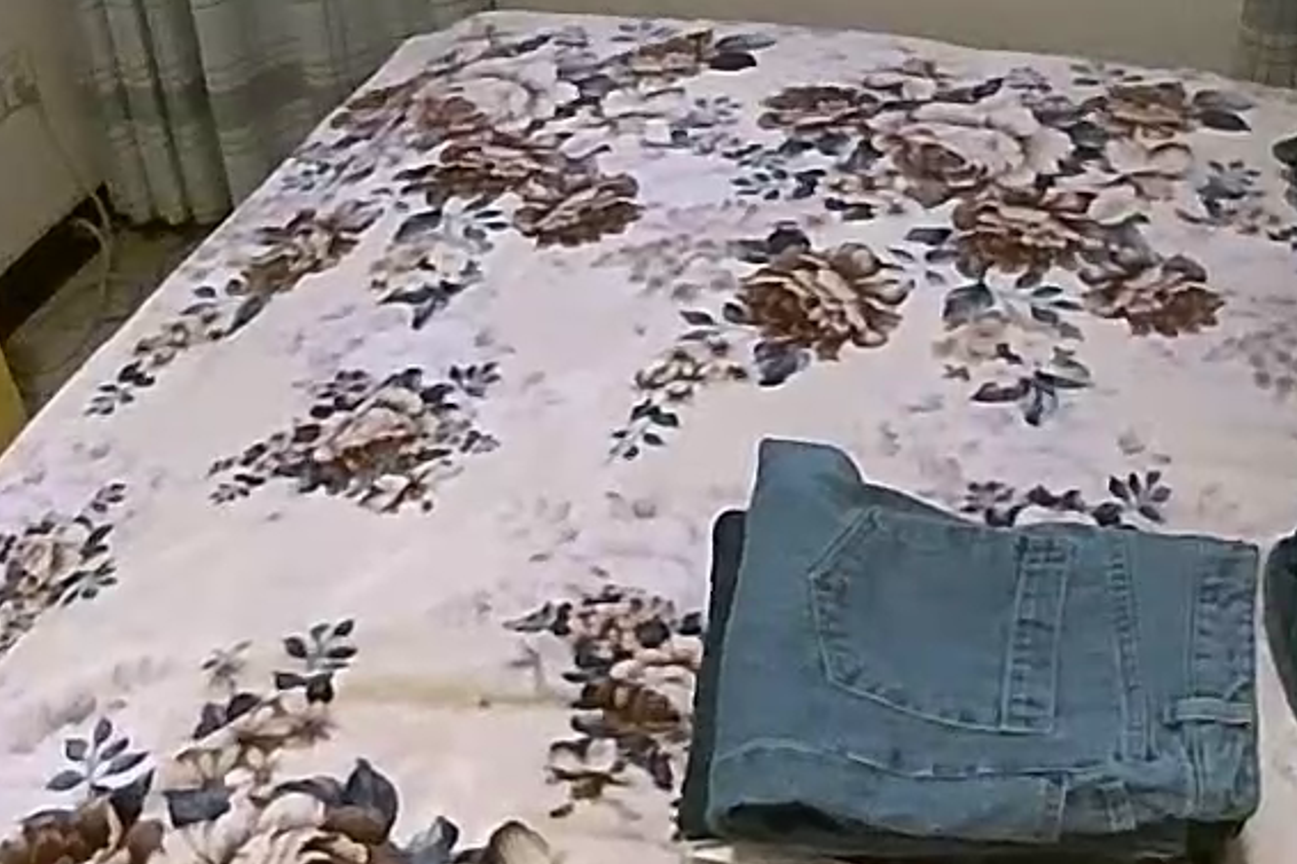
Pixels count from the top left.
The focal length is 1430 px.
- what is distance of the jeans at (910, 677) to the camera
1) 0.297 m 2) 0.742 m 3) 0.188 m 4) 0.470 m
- 2
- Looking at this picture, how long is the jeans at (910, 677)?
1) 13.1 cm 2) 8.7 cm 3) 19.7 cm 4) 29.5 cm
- 4
